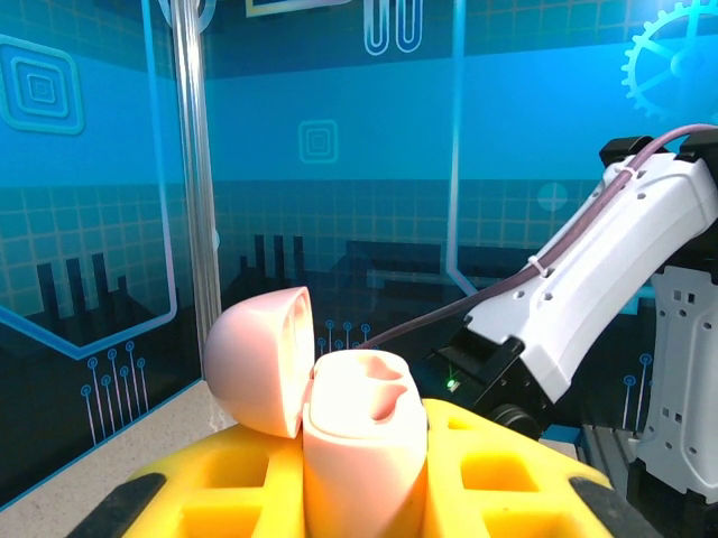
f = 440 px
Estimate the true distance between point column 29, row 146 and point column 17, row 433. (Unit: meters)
0.390 m or so.
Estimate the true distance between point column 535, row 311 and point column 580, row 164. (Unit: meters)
0.489 m or so.
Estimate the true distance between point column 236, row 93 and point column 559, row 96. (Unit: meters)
0.557 m or so.
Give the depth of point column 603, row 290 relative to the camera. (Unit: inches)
10.6 in.
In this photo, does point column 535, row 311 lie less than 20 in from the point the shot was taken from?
Yes.
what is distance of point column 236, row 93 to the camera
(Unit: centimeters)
Its depth is about 81.1 cm.
